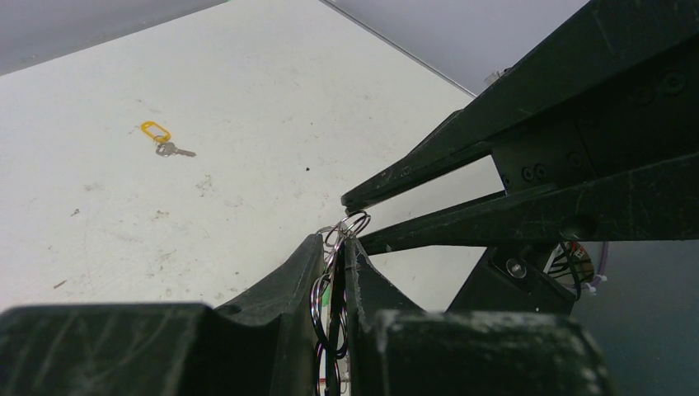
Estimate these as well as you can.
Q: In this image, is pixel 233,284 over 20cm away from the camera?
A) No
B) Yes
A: B) Yes
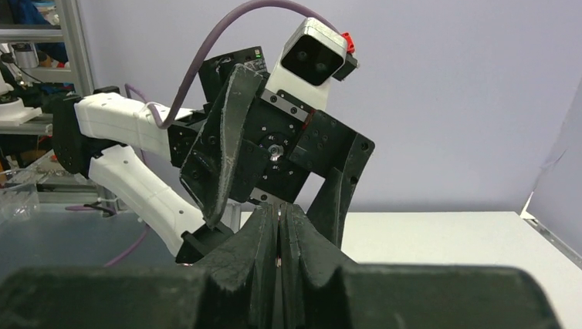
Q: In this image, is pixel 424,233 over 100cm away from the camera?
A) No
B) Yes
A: A) No
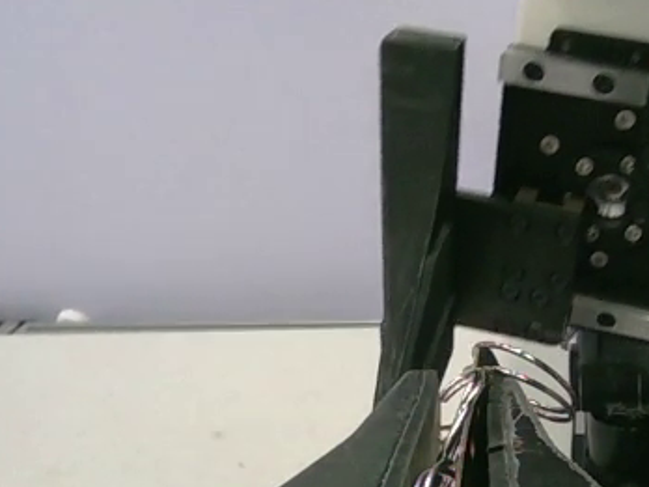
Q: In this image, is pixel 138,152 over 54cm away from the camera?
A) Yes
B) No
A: A) Yes
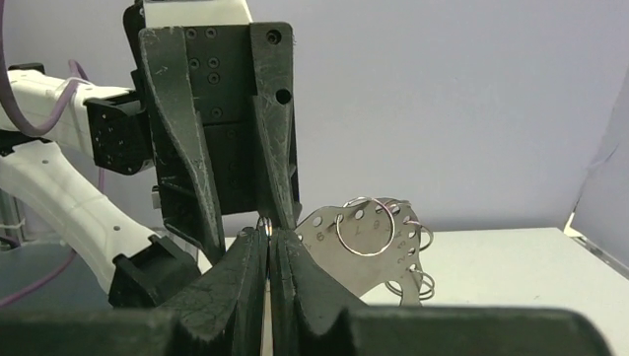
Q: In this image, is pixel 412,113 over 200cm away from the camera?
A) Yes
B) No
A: B) No
